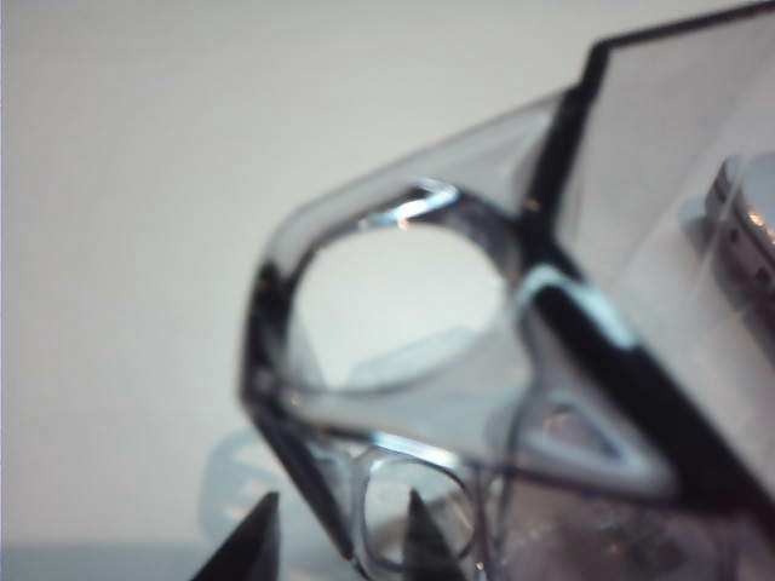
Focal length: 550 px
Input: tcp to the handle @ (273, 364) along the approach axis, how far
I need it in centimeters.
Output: 5.9 cm
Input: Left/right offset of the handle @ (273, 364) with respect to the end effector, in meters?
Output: left by 0.026 m
